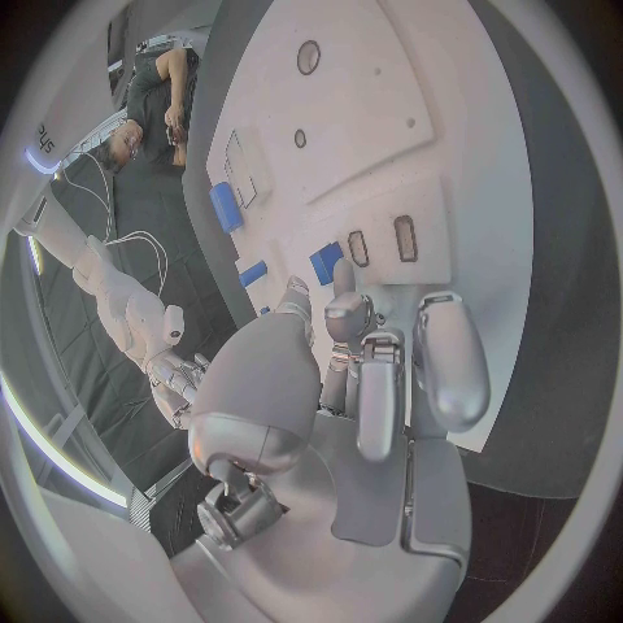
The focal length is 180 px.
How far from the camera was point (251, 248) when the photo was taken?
26.2cm

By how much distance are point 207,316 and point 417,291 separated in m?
1.184

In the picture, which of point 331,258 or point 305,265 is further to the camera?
point 305,265

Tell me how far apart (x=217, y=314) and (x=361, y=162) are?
1.192m

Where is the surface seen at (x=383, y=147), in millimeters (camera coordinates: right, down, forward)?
(39, -74, 79)

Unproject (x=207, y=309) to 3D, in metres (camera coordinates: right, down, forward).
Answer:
(-0.684, -0.019, 1.016)

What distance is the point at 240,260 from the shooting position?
0.291 m

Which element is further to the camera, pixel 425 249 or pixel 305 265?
pixel 305 265

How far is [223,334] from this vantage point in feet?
3.677

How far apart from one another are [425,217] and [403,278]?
0.119 feet

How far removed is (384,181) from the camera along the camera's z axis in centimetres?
9.4

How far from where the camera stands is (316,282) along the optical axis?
185mm

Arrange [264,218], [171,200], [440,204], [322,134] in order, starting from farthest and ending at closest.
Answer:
[171,200] → [264,218] → [322,134] → [440,204]

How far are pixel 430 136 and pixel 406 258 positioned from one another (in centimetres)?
5.9

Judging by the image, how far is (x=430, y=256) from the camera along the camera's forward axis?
90 mm

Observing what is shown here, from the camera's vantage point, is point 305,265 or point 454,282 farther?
point 305,265

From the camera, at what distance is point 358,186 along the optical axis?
0.107 metres

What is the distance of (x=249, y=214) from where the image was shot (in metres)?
0.221

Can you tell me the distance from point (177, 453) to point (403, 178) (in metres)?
1.531

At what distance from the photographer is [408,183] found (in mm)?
82

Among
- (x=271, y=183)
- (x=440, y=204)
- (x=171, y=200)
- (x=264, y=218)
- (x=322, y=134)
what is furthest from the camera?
(x=171, y=200)

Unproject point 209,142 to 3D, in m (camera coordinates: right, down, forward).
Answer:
(-0.176, -0.231, 0.217)

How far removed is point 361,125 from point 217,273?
1.881 ft
